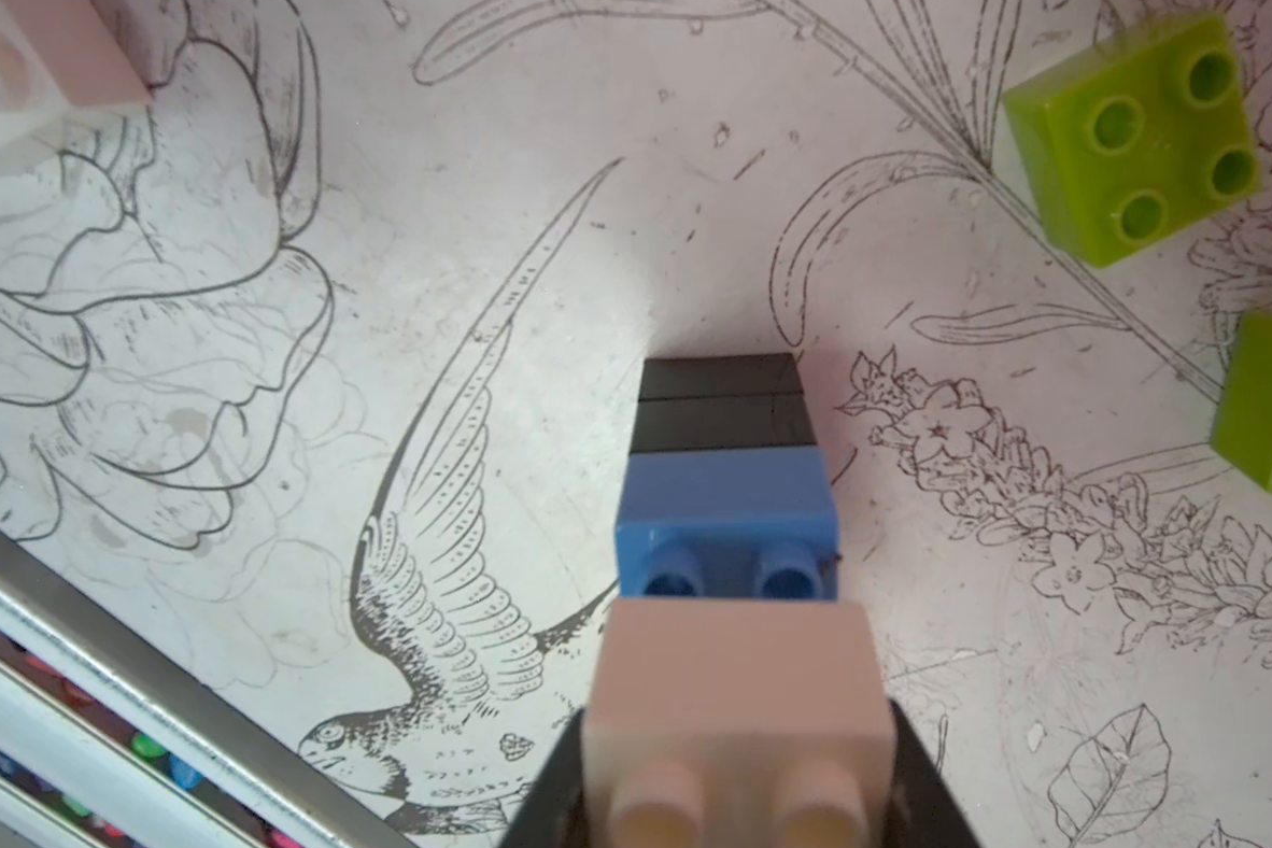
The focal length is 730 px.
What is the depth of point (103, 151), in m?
0.137
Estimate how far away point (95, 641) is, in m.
0.172
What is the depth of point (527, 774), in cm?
18.8
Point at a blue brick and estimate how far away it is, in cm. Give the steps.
Pixel: (725, 523)
Opposite edges: (617, 521), (836, 521)
Span in pixels = 836 − 617 = 219 px
Real span ≈ 3.1 cm
Distance from the camera = focal length × real span ÷ span in pixels = 730 × 3.1 ÷ 219 = 10.3 cm
